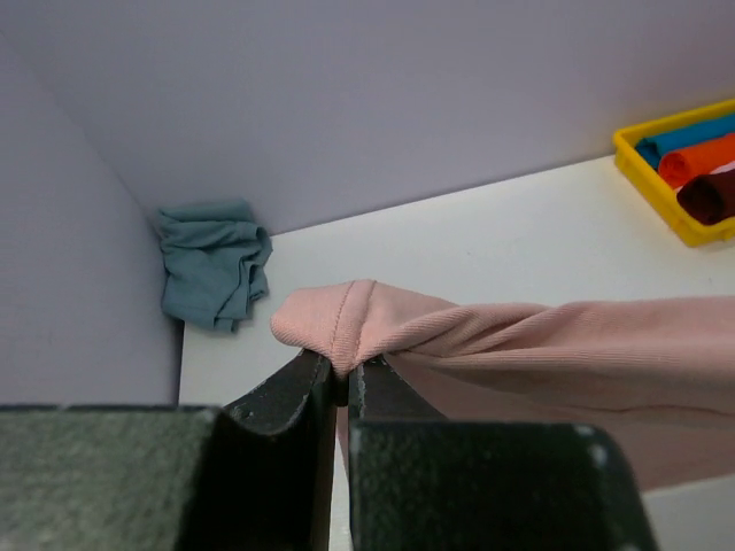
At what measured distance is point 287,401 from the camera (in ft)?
0.267

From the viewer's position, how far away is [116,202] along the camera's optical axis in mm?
671

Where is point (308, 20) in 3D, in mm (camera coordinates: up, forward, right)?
(321, 554, -71)

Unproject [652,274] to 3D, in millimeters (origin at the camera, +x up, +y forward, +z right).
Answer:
(5, 674, 435)

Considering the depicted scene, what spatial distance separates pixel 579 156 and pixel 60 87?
32.76 inches

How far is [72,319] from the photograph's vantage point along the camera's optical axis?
50.7 centimetres

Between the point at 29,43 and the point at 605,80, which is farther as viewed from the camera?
the point at 605,80

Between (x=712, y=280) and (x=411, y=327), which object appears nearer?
(x=411, y=327)

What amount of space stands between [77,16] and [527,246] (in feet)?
2.245

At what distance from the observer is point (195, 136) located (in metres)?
0.657

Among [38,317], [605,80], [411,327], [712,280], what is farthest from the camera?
[605,80]

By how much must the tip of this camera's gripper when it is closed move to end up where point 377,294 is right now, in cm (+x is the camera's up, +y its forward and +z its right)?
(1.3, -1.8, 0.9)

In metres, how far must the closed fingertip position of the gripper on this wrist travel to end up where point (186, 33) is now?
0.545

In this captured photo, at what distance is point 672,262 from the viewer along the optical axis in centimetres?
68.2

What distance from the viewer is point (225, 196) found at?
76.2 cm

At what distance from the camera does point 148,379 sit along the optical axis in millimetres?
641

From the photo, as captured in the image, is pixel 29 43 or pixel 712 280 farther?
pixel 712 280

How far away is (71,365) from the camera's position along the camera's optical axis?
1.594 ft

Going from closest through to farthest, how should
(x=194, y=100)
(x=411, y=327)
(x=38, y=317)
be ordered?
1. (x=411, y=327)
2. (x=38, y=317)
3. (x=194, y=100)

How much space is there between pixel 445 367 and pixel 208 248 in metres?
0.725

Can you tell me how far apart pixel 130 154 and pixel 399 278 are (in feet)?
1.483

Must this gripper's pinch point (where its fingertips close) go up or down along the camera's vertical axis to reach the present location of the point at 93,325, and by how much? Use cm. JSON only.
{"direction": "down", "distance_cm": 4.0}

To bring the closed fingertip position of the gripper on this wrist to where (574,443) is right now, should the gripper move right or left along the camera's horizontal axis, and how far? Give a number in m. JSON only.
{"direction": "right", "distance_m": 0.021}

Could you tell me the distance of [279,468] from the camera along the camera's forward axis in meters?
0.050

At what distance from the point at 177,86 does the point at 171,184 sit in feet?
0.579

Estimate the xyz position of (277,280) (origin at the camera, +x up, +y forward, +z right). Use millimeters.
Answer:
(-4, 781, -153)

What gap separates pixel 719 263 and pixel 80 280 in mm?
888
